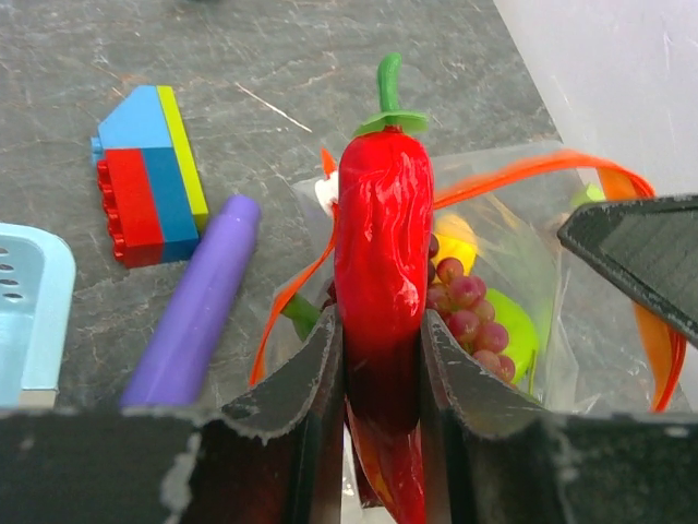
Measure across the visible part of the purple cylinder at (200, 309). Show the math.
Actual size: about 3.1 cm
Endpoints: (173, 296), (224, 322)
Size in the image = sqrt((224 - 173)^2 + (322 - 296)^2) = 57 px
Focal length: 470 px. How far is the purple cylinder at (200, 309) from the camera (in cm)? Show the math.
Depth = focal length * actual size / size in the image = 470 * 3.1 / 57 = 25.6 cm
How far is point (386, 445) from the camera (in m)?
0.129
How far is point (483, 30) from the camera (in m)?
0.606
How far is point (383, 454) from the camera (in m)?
0.130
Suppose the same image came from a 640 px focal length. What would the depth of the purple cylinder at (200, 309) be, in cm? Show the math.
Depth = focal length * actual size / size in the image = 640 * 3.1 / 57 = 34.8 cm
